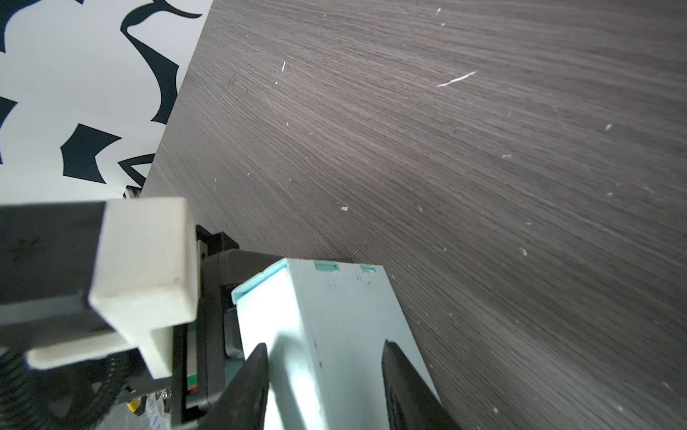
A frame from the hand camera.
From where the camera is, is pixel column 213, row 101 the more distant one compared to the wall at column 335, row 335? Yes
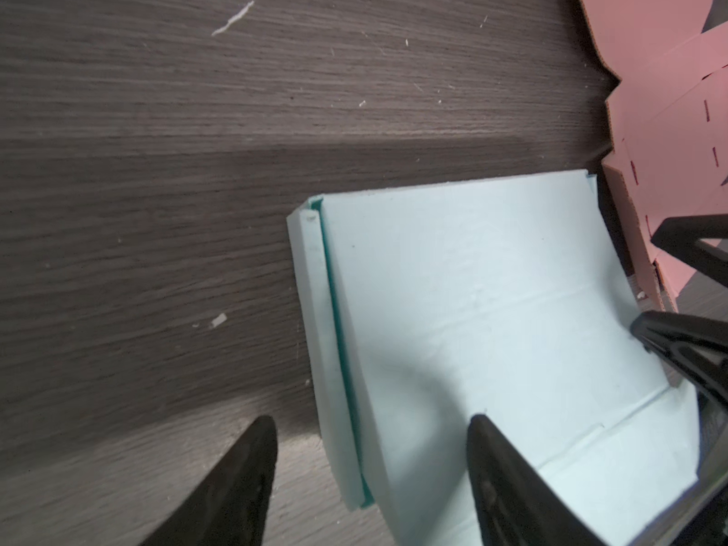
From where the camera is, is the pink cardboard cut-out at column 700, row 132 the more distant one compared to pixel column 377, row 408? Yes
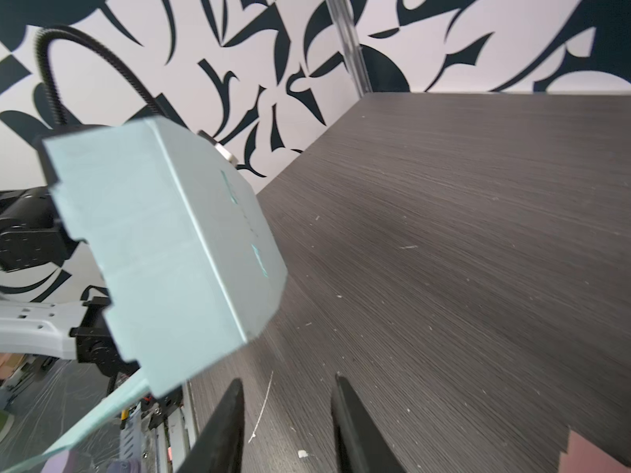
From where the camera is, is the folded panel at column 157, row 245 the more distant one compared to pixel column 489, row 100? No
